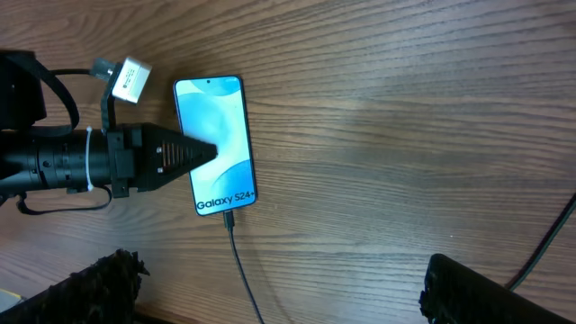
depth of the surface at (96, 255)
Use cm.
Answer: about 52.2 centimeters
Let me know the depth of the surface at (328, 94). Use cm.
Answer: about 31.3 centimeters
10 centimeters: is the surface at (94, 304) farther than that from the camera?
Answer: no
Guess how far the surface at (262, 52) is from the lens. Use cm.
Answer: about 32.9 centimeters
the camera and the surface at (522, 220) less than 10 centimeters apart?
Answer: no
